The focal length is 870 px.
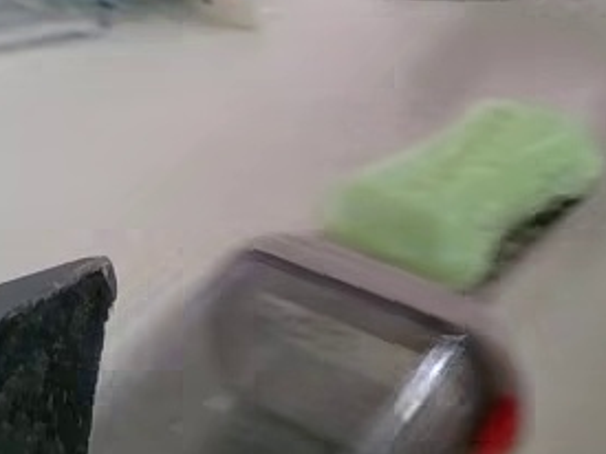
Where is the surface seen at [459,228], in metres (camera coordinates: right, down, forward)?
(0.042, 0.000, 0.233)

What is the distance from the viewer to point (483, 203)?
0.240 metres

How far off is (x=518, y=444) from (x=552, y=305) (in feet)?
0.167

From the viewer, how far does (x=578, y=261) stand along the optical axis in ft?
0.817

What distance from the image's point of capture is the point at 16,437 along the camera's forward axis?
73 mm

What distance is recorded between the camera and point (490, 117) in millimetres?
278

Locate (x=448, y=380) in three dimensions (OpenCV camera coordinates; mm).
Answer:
(28, 29, 166)

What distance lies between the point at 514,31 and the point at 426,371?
10.38 inches

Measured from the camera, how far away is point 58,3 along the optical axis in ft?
1.388

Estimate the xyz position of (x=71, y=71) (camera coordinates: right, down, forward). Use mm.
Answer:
(-100, -68, 378)

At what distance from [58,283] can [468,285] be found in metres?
0.164

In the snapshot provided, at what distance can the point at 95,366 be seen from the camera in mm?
95

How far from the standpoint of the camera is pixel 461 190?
23.9cm

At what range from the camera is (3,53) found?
397 mm

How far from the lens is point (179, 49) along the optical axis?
1.286ft
